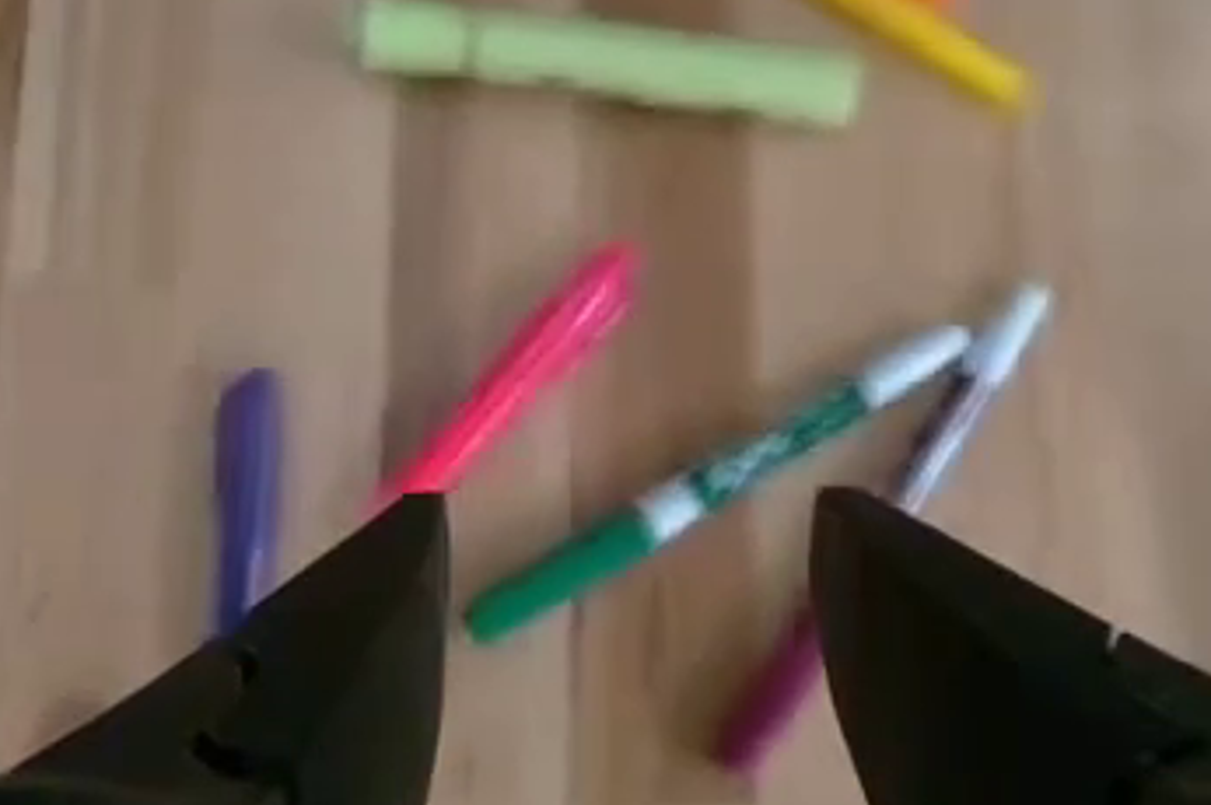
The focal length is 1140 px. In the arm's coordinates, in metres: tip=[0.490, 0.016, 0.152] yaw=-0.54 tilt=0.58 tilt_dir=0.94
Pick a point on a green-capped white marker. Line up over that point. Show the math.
Green-capped white marker: at (719, 481)
Going straight down, the gripper lands at: (543, 566)
Offset right in the image ~ 0.040 m
Offset up in the image ~ 0.019 m
Image right, in the arm's axes = (cos(yaw), sin(yaw)) = (cos(-0.54), sin(-0.54)) = (0.858, -0.514)
Image up, in the arm's axes = (-sin(yaw), cos(yaw)) = (0.514, 0.858)
Move = offset right * image right + offset up * image up = 0.040 * (0.858, -0.514) + 0.019 * (0.514, 0.858) = (0.044, -0.004) m
Goal = tip + move = (0.490, 0.016) + (0.044, -0.004) = (0.534, 0.012) m
Length of the move = sqrt(0.044**2 + (-0.004)**2) = 0.044 m
Lined up already (within 0.02 m)? 0.044 >= 0.02, so no
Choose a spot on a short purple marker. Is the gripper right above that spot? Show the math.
Short purple marker: at (243, 467)
Going straight down, the gripper lands at: (543, 566)
Offset right in the image ~ -0.068 m
Offset up in the image ~ 0.021 m
Image right, in the arm's axes = (cos(yaw), sin(yaw)) = (cos(-0.54), sin(-0.54)) = (0.858, -0.514)
Image up, in the arm's axes = (-sin(yaw), cos(yaw)) = (0.514, 0.858)
Move = offset right * image right + offset up * image up = -0.068 * (0.858, -0.514) + 0.021 * (0.514, 0.858) = (-0.048, 0.053) m
Goal = tip + move = (0.490, 0.016) + (-0.048, 0.053) = (0.442, 0.069) m
Length of the move = sqrt((-0.048)**2 + 0.053**2) = 0.072 m
Lined up (within 0.02 m)? 0.072 >= 0.02, so no
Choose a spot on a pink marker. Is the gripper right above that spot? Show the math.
Pink marker: at (516, 369)
Going straight down, the gripper lands at: (543, 566)
Offset right in the image ~ -0.007 m
Offset up in the image ~ 0.045 m
Image right, in the arm's axes = (cos(yaw), sin(yaw)) = (cos(-0.54), sin(-0.54)) = (0.858, -0.514)
Image up, in the arm's axes = (-sin(yaw), cos(yaw)) = (0.514, 0.858)
Move = offset right * image right + offset up * image up = -0.007 * (0.858, -0.514) + 0.045 * (0.514, 0.858) = (0.017, 0.042) m
Goal = tip + move = (0.490, 0.016) + (0.017, 0.042) = (0.507, 0.058) m
Length of the move = sqrt(0.017**2 + 0.042**2) = 0.045 m
Lined up (within 0.02 m)? 0.045 >= 0.02, so no
